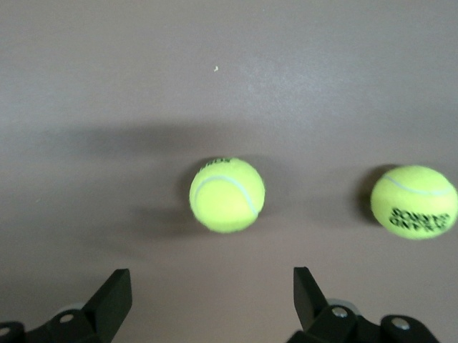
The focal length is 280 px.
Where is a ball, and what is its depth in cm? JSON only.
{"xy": [227, 191], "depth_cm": 22.6}
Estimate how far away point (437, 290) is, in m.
0.309
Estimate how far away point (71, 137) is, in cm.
27.2
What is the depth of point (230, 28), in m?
0.252
